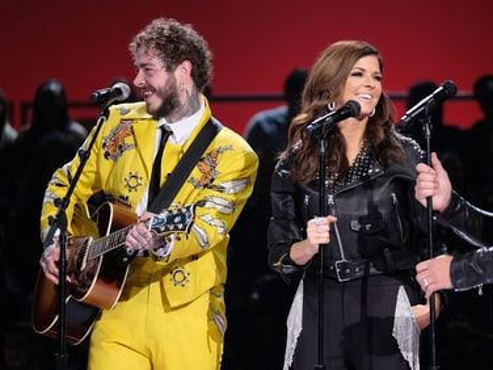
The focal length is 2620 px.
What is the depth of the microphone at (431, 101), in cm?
971.1
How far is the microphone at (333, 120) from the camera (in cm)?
1012.5
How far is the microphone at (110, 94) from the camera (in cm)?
1118.7
